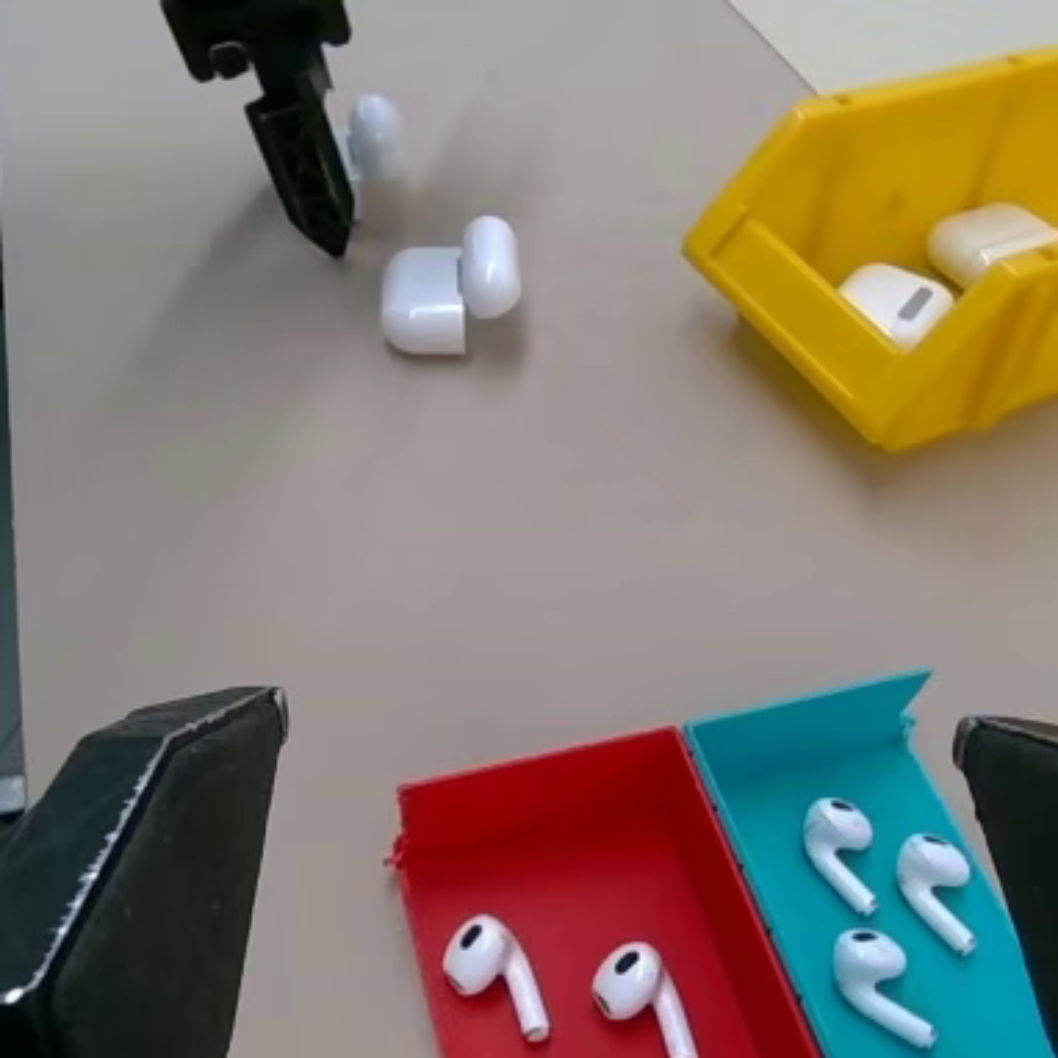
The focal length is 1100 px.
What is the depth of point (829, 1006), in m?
0.256
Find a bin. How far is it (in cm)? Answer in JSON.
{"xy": [912, 164], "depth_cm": 41.8}
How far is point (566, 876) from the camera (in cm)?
27.5
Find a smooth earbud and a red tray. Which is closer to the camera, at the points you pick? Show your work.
Smooth earbud: at (483, 954), depth ≈ 25.2 cm
Red tray: at (594, 846), depth ≈ 28.1 cm
Comparison: 25.2 < 28.1
Answer: smooth earbud
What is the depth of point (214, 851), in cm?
8.0
